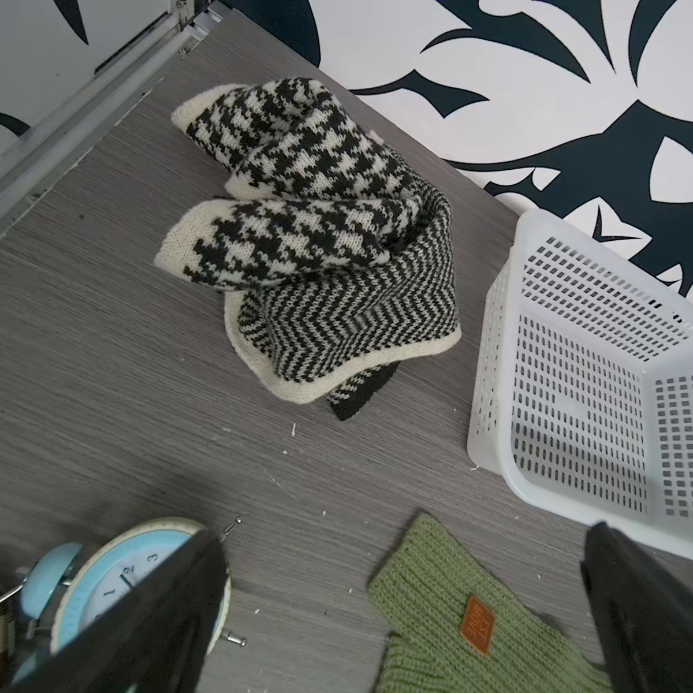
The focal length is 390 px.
Input: camera fixed. does the small brown tag located at <476, 629> move left or right to get centred horizontally?
Output: Left.
Input: Would the gripper need to travel left to come in line with the fabric located at <326, 249>, which stays still? Return a boolean.
Output: True
Input: vertically in the picture, does the small brown tag located at <476, 629> go down or up to reach the fabric located at <326, 249>?
Output: Up.
